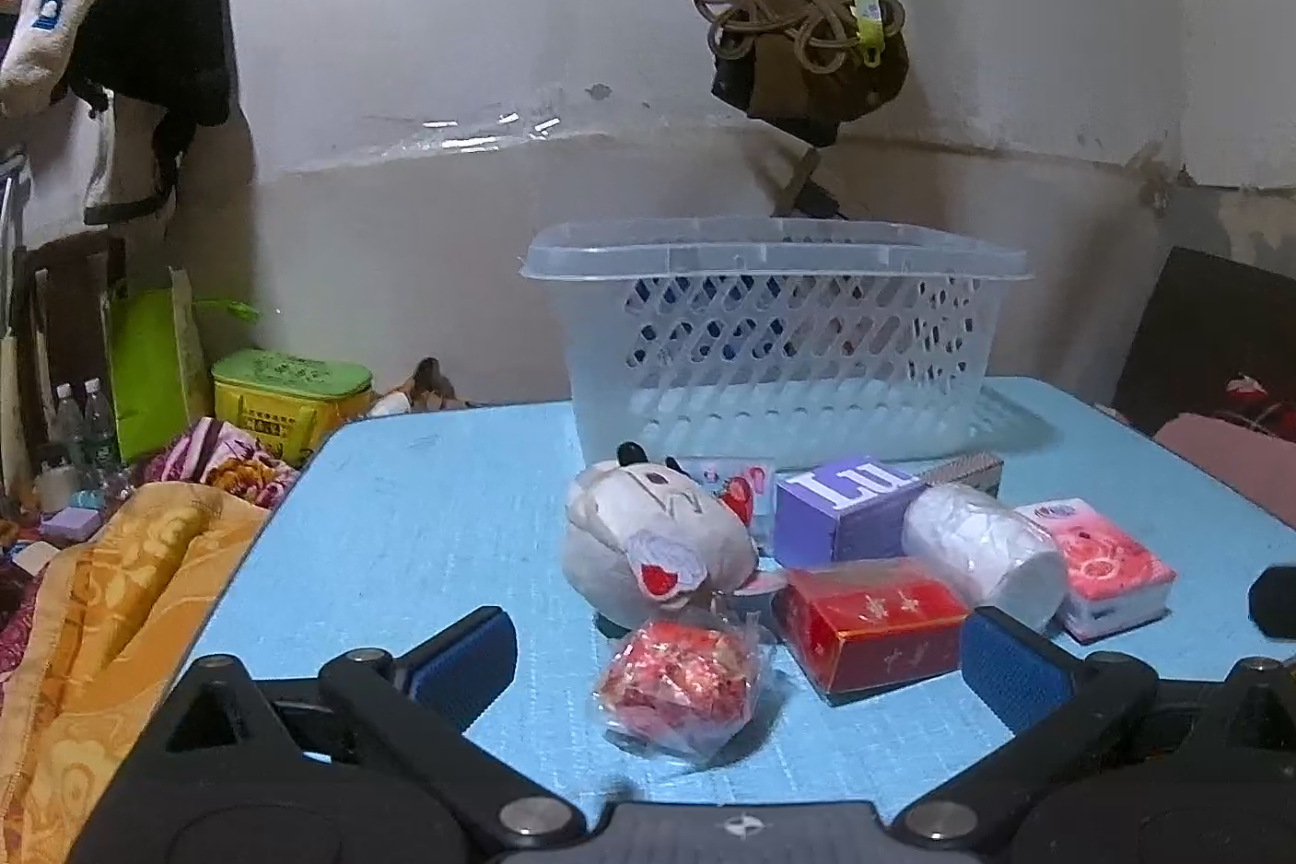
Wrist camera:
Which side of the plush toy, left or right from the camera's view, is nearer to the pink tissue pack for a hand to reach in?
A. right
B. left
A.
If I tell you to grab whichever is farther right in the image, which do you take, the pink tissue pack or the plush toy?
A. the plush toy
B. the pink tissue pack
B.
